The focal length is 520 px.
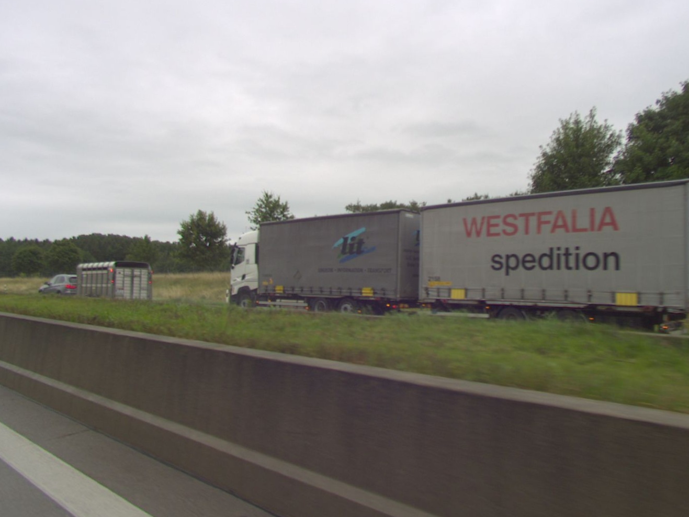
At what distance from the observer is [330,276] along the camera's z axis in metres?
20.1

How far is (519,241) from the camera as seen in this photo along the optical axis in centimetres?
1511

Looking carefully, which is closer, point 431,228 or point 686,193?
point 686,193

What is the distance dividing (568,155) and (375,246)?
2483 cm

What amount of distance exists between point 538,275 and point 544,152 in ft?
92.8

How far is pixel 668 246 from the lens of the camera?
12.6 m

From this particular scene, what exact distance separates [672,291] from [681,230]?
1.45m

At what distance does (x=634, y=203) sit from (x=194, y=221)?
68259mm

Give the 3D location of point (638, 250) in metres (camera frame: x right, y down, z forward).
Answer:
(7.41, -0.19, 12.99)

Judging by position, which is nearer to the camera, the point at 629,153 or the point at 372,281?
the point at 372,281

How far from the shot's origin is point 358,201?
54.2 meters

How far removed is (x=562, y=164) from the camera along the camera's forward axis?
3891 cm

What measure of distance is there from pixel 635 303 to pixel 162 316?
1140 cm

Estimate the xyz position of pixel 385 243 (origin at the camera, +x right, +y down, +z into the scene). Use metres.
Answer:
(1.45, -0.52, 18.32)

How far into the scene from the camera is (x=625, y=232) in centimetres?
1320

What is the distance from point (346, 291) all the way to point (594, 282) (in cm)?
878

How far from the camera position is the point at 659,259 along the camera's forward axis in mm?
12621

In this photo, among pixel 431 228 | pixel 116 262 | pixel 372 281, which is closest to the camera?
pixel 431 228

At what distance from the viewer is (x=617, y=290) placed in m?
13.3

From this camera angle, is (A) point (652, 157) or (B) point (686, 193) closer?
(B) point (686, 193)

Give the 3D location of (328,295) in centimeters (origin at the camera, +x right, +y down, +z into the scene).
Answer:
(-62, 145, 2103)

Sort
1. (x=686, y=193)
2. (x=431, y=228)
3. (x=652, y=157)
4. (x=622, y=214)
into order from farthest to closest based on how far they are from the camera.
(x=652, y=157), (x=431, y=228), (x=622, y=214), (x=686, y=193)

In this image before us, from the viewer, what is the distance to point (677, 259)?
12.4m
